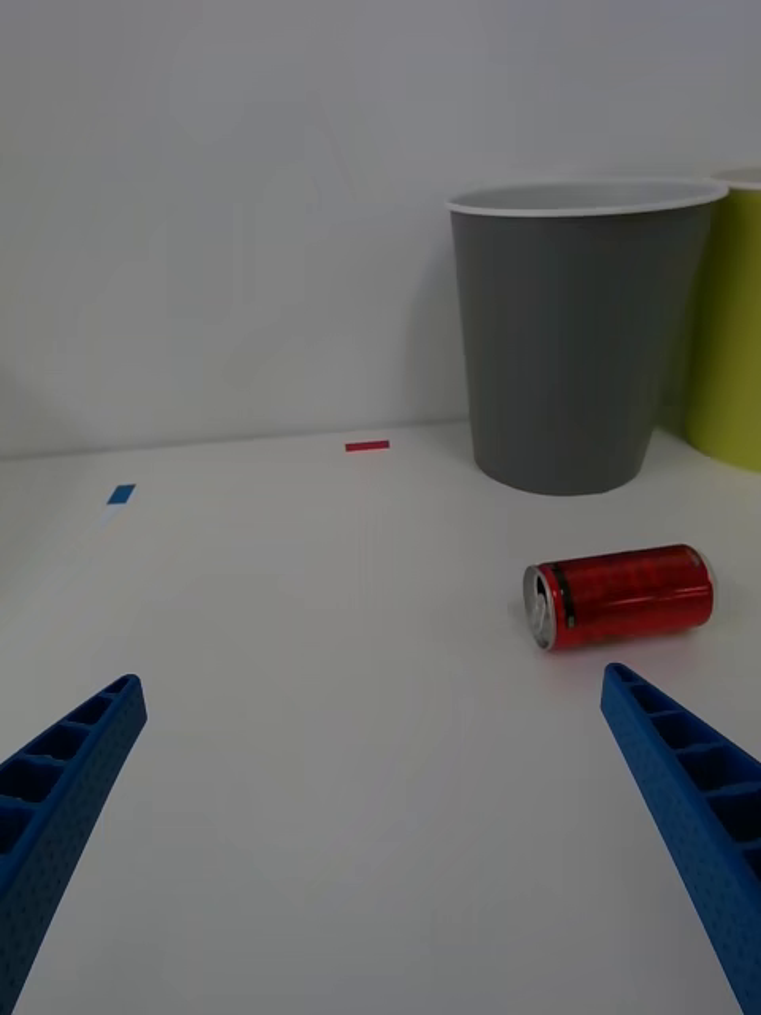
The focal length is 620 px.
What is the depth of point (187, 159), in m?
0.543
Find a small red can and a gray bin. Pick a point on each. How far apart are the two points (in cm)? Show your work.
Small red can: at (619, 593), depth ≈ 35.9 cm
Gray bin: at (573, 332), depth ≈ 44.9 cm
Offset in the image plane ≈ 17.7 cm
Depth offset = 44.9 − 35.9 = 9.0 cm
Total distance = √(offset in the image plane² + depth offset²) = √(17.7² + 9.0²) = 19.9 cm
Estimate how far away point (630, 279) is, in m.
0.423
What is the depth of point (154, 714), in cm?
35.8
